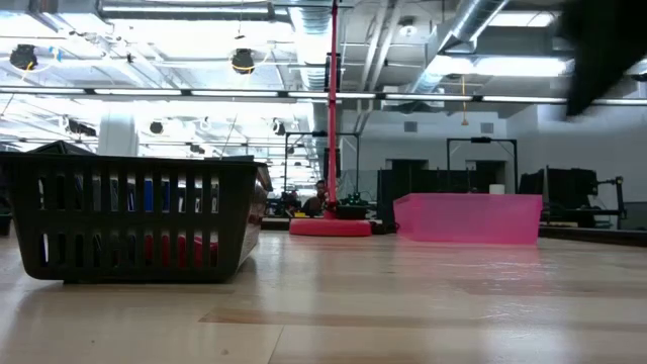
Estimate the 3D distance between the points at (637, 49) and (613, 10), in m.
0.024
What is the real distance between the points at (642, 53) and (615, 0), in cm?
3.1
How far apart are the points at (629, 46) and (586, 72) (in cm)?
2.1
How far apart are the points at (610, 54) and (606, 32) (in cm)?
1.2
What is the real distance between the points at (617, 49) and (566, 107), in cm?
3.6
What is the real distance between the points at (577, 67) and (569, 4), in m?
0.098
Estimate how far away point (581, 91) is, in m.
0.192
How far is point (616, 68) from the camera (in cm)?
18.2
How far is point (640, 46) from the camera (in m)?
0.174
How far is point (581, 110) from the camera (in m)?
0.195
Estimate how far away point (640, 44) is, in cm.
17.4
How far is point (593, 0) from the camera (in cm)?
18.1
